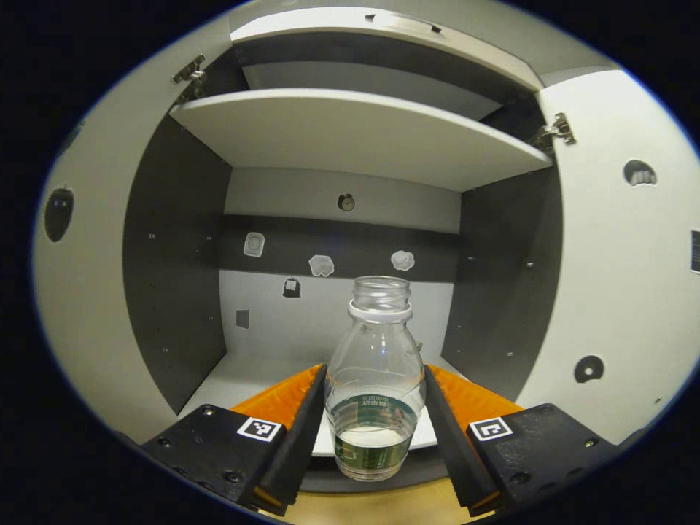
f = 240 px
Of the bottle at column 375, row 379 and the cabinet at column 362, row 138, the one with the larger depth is the cabinet.
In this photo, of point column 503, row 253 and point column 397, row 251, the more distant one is point column 397, row 251.
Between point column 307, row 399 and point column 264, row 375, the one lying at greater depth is point column 264, row 375.
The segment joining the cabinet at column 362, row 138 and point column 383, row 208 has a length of 7 in.
